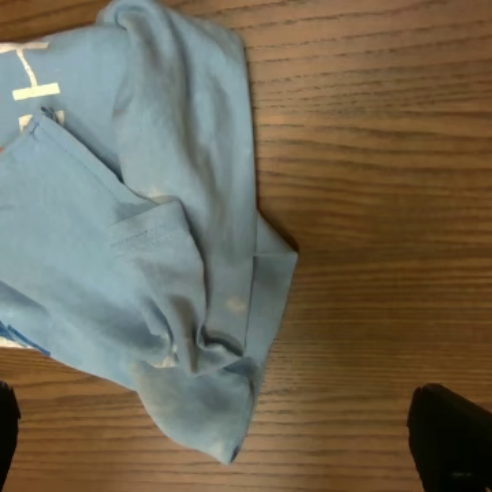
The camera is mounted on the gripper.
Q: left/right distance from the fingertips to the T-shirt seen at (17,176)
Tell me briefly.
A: 10.8 cm to the left, roughly.
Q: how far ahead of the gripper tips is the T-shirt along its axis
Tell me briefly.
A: About 16.4 cm along the axis.
